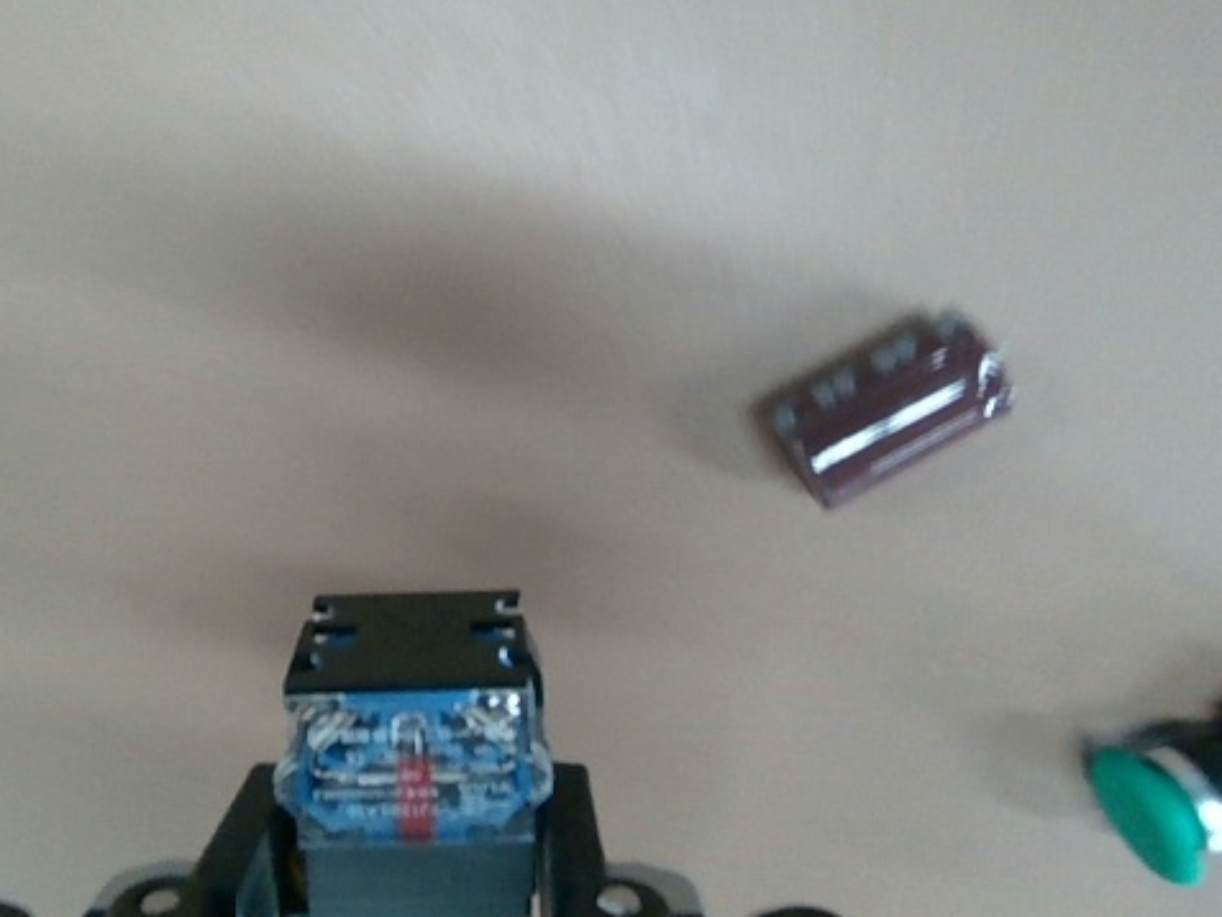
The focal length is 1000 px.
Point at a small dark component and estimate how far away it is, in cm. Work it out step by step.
Pixel: (890, 408)
Endpoints: (785, 459), (992, 345)
Span in the image = sqrt((992 - 785)^2 + (459 - 345)^2) = 236 px
Physical span ≈ 5.4 cm
Depth = focal length * physical span / span in the image = 1000 * 5.4 / 236 = 22.9 cm
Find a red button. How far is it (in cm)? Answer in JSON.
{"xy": [418, 797], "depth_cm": 13.8}
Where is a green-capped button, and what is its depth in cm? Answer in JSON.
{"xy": [1154, 805], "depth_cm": 26.7}
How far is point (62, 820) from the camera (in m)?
0.302
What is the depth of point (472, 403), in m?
0.263
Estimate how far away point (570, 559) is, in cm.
27.4
